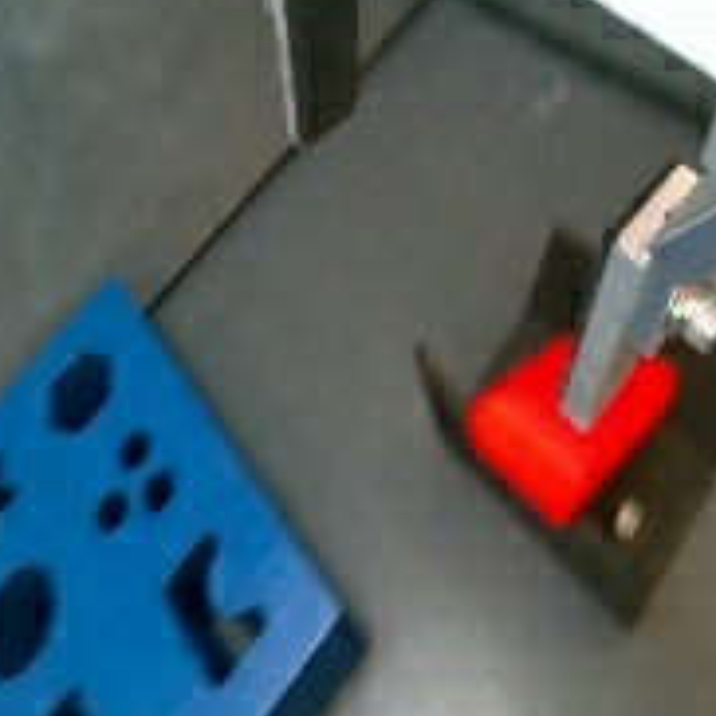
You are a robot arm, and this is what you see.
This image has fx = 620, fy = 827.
From the viewpoint of this photo, pixel (525, 517) is 0.301 m away.
The depth of pixel (49, 206) is 0.413 m.
Depth comparison of pixel (29, 348) and pixel (666, 643): the farther is pixel (29, 348).
As the crow flies, pixel (29, 348) to pixel (49, 206) is 0.070 m.
The actual distance between pixel (159, 143) and pixel (525, 517) is close to 0.305 m.
In camera coordinates, pixel (135, 603) has a depth of 0.302 m.
Relative to the camera, pixel (647, 72) sits at a depth of 0.384 m.
